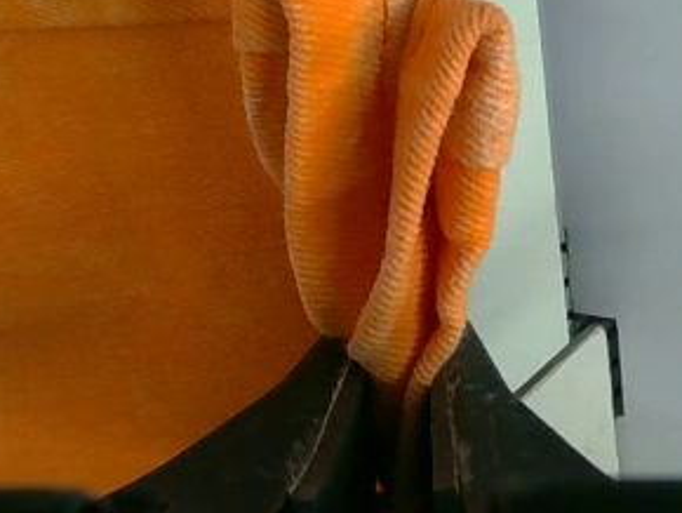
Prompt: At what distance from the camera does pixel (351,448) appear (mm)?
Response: It's 102 mm away.

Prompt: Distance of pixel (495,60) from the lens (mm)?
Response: About 109 mm.

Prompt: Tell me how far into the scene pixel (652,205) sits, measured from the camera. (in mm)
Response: Close to 673 mm.

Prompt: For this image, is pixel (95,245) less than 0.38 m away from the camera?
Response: yes

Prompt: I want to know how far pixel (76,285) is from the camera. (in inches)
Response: Close to 6.8 in.

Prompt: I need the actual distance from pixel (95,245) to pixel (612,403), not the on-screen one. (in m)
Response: I get 0.662 m.

